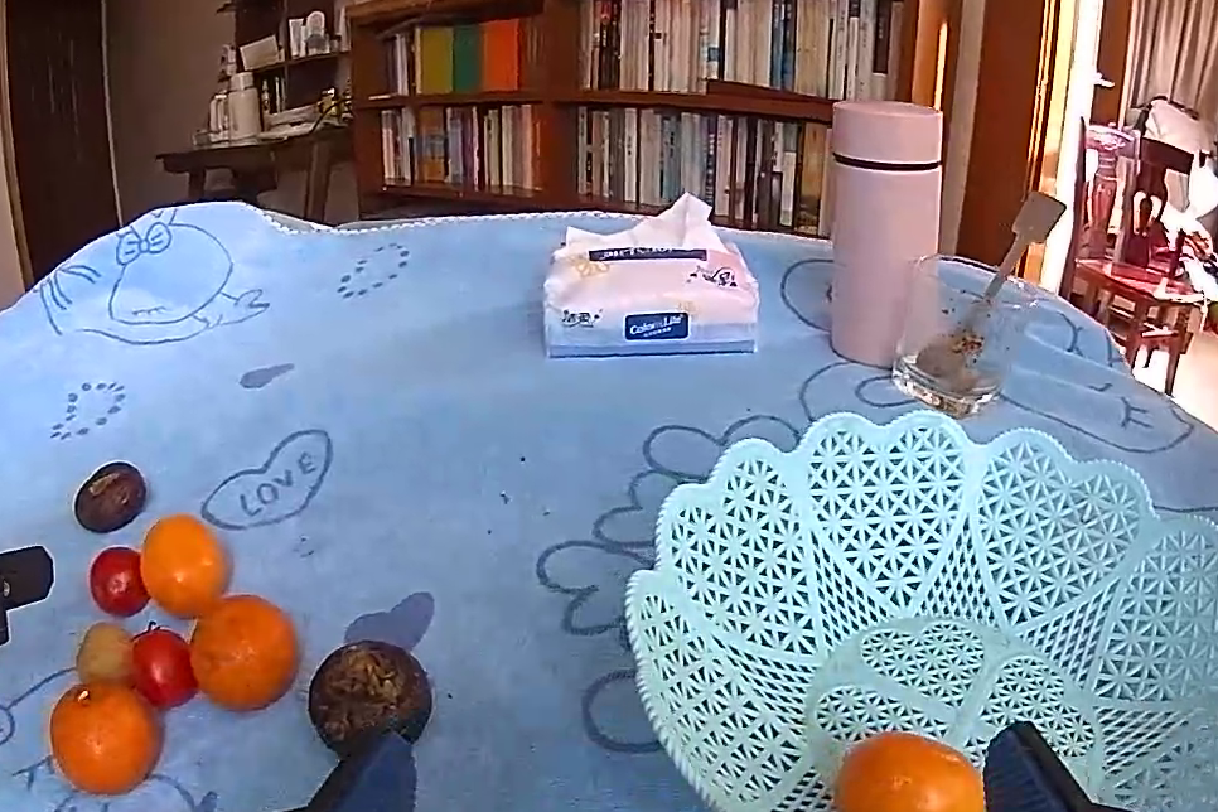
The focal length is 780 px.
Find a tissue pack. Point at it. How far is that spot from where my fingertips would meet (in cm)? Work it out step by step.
Where the fingertips would meet: at (698, 737), depth ≈ 12.9 cm
Tissue pack: at (662, 286), depth ≈ 44.0 cm
Ahead = object depth − fingertip depth = 44.0 − 12.9 = 31.1 cm
Right of the fingertips ≈ -1.8 cm
Down from the fingertips ≈ -17.5 cm
Distance = √(ahead² + right² + down²) = √(31.1² + (-1.8)² + (-17.5)²) = 35.7 cm
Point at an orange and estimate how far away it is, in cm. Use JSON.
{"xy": [907, 798], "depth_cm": 18.2}
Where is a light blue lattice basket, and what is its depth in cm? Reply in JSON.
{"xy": [914, 576], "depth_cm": 28.8}
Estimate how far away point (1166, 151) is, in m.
2.374
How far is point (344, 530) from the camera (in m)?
0.311
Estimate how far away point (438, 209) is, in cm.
192.3
